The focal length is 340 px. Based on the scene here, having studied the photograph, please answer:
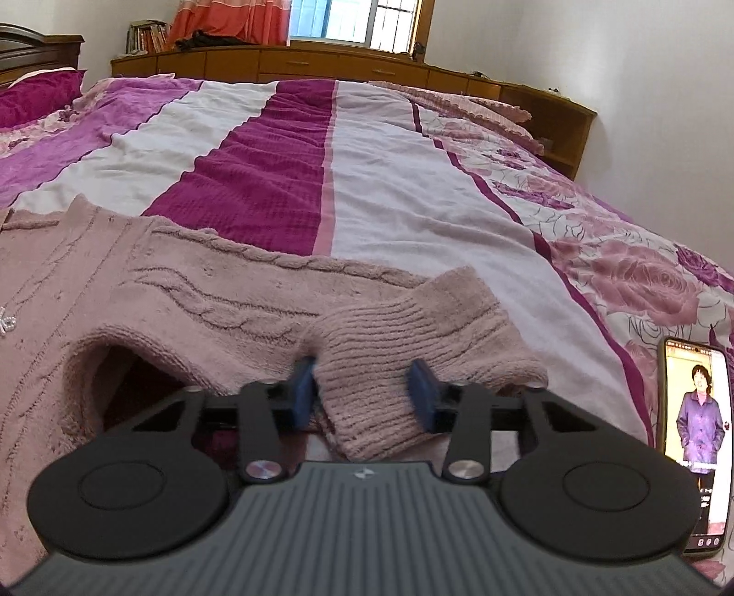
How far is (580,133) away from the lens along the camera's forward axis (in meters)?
1.64

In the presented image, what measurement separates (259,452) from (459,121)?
905 millimetres

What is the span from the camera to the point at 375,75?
6.647 feet

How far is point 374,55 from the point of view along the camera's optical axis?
6.421 ft

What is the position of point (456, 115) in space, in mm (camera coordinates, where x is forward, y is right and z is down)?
(867, 257, -486)

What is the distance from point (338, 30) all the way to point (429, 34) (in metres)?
0.74

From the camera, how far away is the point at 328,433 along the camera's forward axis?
0.12 m

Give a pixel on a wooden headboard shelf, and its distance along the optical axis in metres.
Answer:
[349,64], 1.968 metres

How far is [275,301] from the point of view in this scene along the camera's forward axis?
191 millimetres

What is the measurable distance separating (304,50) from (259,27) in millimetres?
439

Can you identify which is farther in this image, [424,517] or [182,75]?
[182,75]

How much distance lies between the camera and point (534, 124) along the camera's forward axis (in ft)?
6.22

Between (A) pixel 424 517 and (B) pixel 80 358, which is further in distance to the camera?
(B) pixel 80 358

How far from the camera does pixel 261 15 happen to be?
5.896 ft

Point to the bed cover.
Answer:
[285,174]

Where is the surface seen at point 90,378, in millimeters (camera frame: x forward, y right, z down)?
(105, -116, 39)

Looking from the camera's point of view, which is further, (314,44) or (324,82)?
(314,44)

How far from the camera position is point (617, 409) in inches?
5.99

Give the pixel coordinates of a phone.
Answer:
(697, 440)

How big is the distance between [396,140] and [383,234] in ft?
1.28
